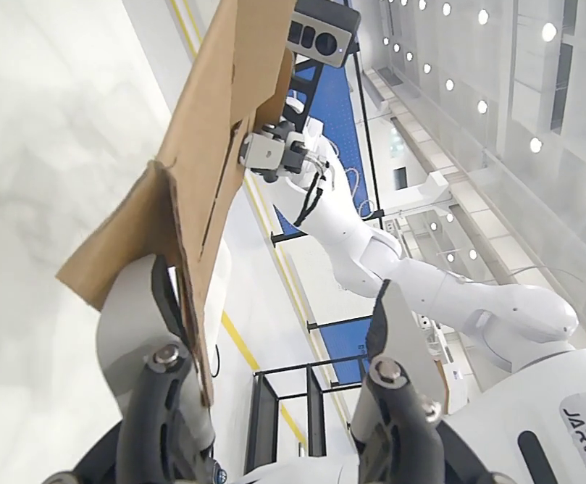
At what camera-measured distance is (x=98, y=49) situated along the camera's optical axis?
1.419ft

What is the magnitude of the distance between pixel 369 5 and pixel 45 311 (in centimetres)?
785.3

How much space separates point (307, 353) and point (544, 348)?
11.738 feet

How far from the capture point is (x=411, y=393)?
0.265 feet

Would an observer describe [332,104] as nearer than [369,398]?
No

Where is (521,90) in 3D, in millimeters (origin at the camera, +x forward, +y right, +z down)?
(4805, 3040, -2014)

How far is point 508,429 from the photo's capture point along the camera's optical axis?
0.38m

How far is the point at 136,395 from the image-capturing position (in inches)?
2.98

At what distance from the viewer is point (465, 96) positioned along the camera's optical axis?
5931 millimetres

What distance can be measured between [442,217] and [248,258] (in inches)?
172.85

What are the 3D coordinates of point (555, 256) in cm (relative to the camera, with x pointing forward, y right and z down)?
(459.9, 349.3, 17.7)

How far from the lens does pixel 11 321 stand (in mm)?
234

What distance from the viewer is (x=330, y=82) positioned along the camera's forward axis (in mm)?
2831

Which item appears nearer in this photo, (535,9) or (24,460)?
(24,460)

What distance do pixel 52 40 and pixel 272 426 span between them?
2.39 metres

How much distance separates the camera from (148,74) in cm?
55.7

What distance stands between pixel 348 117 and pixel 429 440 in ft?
10.04

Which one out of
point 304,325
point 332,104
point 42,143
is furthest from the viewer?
point 304,325

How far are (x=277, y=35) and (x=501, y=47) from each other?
6.03 meters

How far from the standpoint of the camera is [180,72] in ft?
7.86

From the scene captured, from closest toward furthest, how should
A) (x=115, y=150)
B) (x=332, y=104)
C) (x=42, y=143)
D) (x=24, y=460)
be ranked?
(x=24, y=460) < (x=42, y=143) < (x=115, y=150) < (x=332, y=104)

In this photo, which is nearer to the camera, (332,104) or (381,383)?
(381,383)

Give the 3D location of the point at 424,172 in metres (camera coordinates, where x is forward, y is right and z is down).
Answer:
(6.383, 2.339, -1.231)
